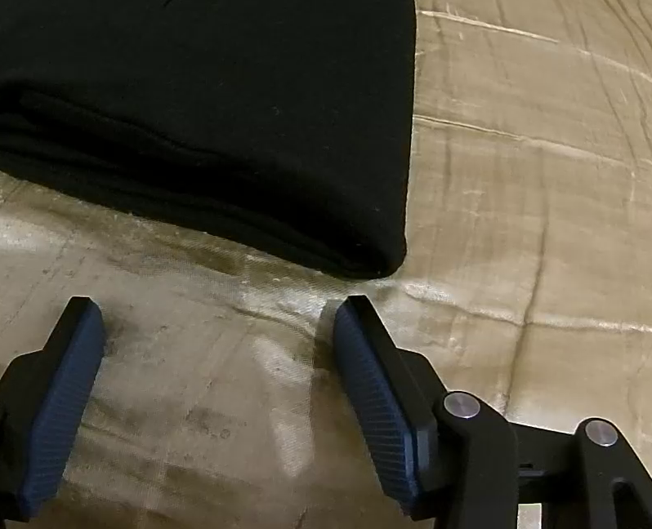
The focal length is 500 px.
**Question:** Can you see whether the spot at x=172, y=424 or the spot at x=538, y=115 is farther from the camera?
**Answer:** The spot at x=538, y=115.

**Question:** what is distance of the spot at x=534, y=361 to the camera
A rough figure will do.
**Answer:** Approx. 121 millimetres.

**Question:** How far does the camera sit from the spot at x=631, y=298? A rough figure will do.
**Answer:** Approx. 134 millimetres.

**Question:** Estimate how far from the lens the spot at x=538, y=411 is. A rough figure will do.
**Answer:** Approx. 114 millimetres.

**Question:** What's the depth of the spot at x=222, y=506 in this frame? A rough figure will do.
**Answer:** Approx. 96 millimetres.

